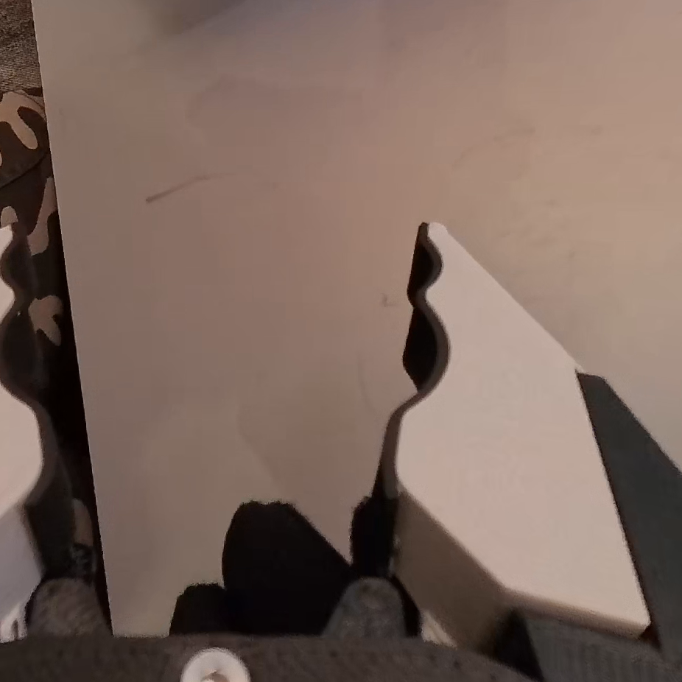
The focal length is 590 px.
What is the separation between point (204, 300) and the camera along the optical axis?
8.52 inches

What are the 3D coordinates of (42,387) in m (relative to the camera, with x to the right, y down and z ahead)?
(-0.127, 0.020, 0.234)

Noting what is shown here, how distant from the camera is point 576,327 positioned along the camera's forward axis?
208mm

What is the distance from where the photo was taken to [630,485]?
0.270 ft

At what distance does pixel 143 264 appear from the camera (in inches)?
8.74

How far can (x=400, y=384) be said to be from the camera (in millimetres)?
204

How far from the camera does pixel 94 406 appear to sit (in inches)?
8.10

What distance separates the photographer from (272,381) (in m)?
0.206

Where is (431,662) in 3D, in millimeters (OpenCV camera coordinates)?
(7, 27, 57)

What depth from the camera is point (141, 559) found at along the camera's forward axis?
0.625 feet

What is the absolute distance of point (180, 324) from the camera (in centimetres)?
21.4
